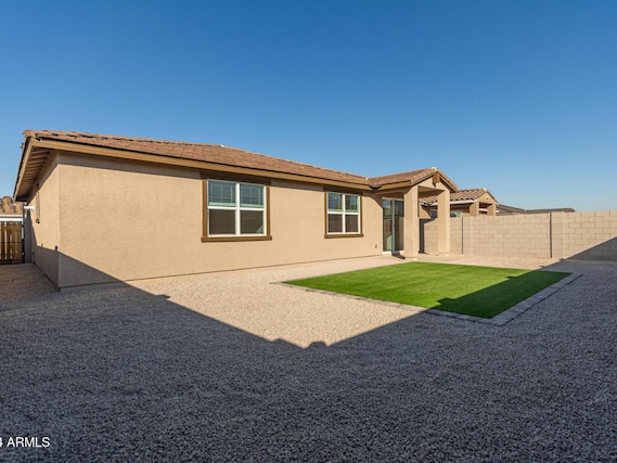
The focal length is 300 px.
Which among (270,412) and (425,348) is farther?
(425,348)

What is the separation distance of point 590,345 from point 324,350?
3065mm

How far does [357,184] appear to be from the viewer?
12410 mm

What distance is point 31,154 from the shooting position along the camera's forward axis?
7250 mm

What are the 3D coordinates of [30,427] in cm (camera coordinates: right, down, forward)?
(-191, 136, 212)

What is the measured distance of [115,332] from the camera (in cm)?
421

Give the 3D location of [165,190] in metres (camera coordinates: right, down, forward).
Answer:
(-3.76, -1.08, 7.95)

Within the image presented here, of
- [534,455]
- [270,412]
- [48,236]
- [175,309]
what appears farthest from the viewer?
[48,236]

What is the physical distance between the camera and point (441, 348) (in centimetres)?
332

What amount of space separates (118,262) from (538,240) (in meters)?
15.5

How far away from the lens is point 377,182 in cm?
1368

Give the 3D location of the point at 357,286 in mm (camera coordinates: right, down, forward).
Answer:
(1196, 1341, 7097)

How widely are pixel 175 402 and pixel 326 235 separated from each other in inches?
374

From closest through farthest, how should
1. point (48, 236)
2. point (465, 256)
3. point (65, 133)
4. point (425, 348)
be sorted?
point (425, 348)
point (65, 133)
point (48, 236)
point (465, 256)

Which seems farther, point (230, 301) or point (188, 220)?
point (188, 220)

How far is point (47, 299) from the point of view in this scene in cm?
618

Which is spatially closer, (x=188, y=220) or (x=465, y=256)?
(x=188, y=220)

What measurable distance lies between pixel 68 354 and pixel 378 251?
1216cm

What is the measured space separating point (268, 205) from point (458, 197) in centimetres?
1619

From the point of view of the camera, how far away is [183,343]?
375 cm

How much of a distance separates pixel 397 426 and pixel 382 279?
20.8 feet

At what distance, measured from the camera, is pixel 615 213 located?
10.5m

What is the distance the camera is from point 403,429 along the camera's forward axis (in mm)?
1934
